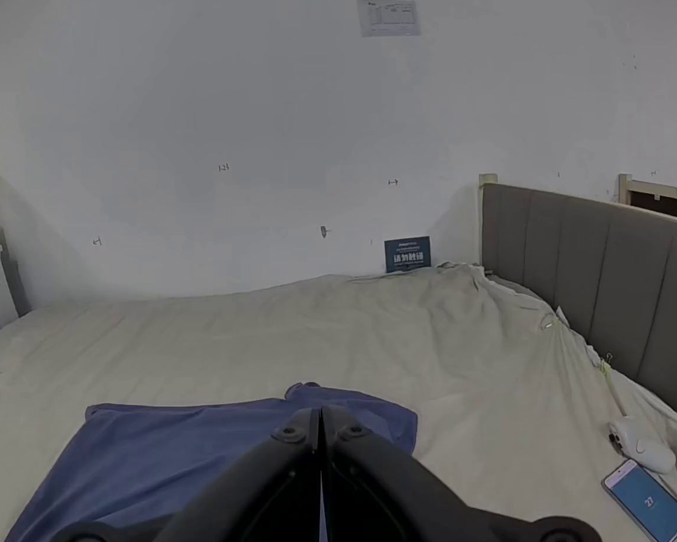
Give the depth of the point at column 127, row 302 relative to the camera.
A: 1.675 m
B: 1.187 m
C: 3.336 m
D: 2.364 m

B

How much extra distance from the camera does the point at column 334, row 99 have compared with the point at column 497, row 452?
A: 1.733 m
B: 0.684 m
C: 2.758 m
D: 1.089 m

B

Now find how far the point at column 423, row 144 is from the point at column 334, row 99.
A: 0.118 m
B: 0.206 m
C: 0.361 m
D: 0.067 m

C

If I'm looking through this camera, how far away is the point at column 423, row 144?
A: 3.764 m
B: 2.081 m
C: 1.151 m
D: 6.808 m

C

